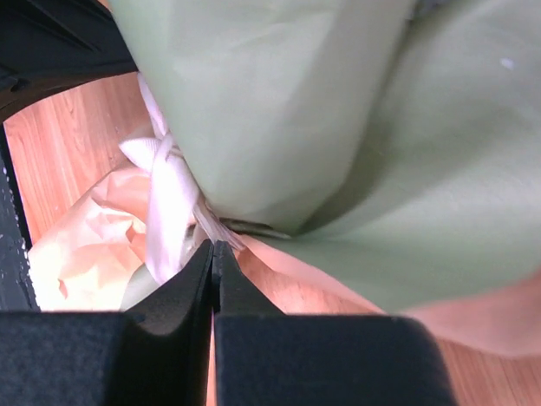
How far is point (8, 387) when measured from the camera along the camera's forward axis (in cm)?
2.7

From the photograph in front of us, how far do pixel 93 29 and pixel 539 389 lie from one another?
0.279 m

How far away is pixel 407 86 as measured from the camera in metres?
0.202

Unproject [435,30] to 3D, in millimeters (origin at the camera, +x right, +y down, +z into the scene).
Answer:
(82, -87, 195)

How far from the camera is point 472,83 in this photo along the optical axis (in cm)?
19.7

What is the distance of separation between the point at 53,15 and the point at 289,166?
0.133 meters

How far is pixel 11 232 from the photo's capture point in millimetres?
305

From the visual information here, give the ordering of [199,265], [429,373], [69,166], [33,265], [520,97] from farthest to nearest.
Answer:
1. [69,166]
2. [33,265]
3. [520,97]
4. [199,265]
5. [429,373]

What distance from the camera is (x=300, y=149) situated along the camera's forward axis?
14.7 cm

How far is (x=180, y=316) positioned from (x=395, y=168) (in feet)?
0.534

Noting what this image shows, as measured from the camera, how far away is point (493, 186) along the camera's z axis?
194 millimetres

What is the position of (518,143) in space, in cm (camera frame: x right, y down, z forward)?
(11.9, -2.9, 19.3)

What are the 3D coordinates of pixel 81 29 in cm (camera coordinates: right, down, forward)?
(-9.4, -8.7, 17.5)

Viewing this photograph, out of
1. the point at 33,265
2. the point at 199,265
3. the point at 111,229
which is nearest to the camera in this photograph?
the point at 199,265

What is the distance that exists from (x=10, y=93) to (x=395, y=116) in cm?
18.9

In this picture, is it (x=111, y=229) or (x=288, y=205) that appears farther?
(x=111, y=229)

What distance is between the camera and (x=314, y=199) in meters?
0.176

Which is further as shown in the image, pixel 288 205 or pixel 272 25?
pixel 288 205

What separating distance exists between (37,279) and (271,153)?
8.00 inches

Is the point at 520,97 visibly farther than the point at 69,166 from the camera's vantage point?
No

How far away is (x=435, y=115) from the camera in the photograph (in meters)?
0.203

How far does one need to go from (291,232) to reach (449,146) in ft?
0.306

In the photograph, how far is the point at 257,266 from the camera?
0.233 metres
